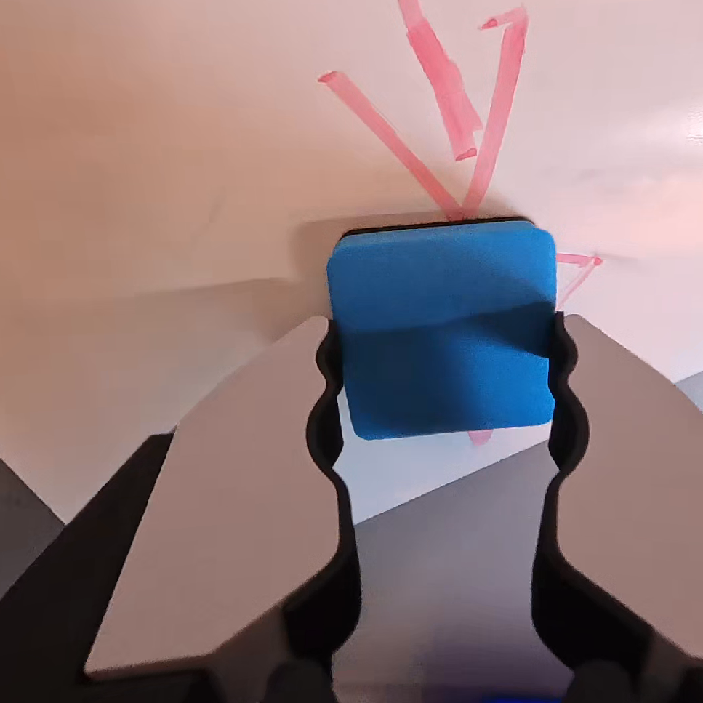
**Question:** Point <74, 275> and point <254, 582>: which one is nearer to the camera?
**Answer:** Point <254, 582> is nearer.

**Question:** Camera-to-point <97, 608> range (centimeters)?
**Answer:** Its depth is about 7.2 centimeters.

**Question:** Quick one: point <597, 322> nearer the lens than point <52, 352>? (Y/N)
**Answer:** Y

**Question:** How far into the scene is point <110, 195>, counting from the camera (centimeters)?
**Answer:** About 15.3 centimeters.

